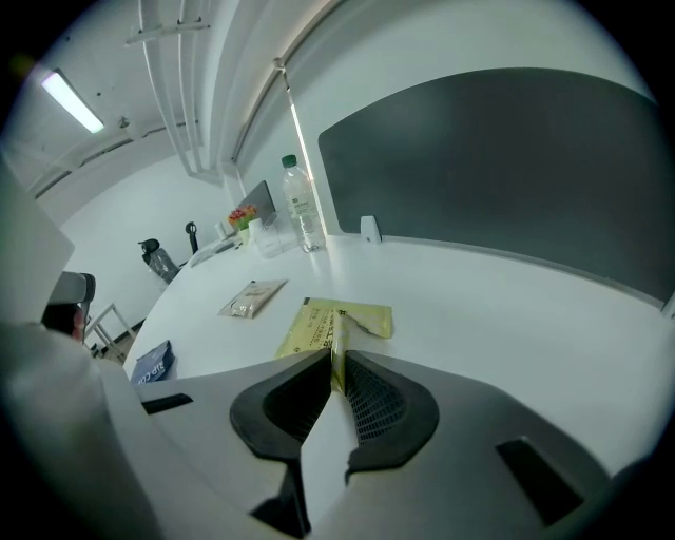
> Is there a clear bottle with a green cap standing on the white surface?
Yes, there is.
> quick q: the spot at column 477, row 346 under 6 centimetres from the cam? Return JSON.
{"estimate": false}
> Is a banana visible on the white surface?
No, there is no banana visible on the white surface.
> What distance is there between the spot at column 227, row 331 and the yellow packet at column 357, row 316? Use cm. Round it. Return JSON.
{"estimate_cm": 18}
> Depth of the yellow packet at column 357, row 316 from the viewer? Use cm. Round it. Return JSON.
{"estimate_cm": 15}
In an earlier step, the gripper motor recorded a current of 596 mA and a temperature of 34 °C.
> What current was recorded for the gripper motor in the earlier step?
596 mA.
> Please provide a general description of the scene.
The photo shows a white desk in a bright room with pale walls, with a dark grey panel along the back of the desk. A gripper in the foreground is at a yellow packet, and other packets, a clear bottle and some orange-red flowers are also visible. A chair and a ceiling light can be seen on the left.
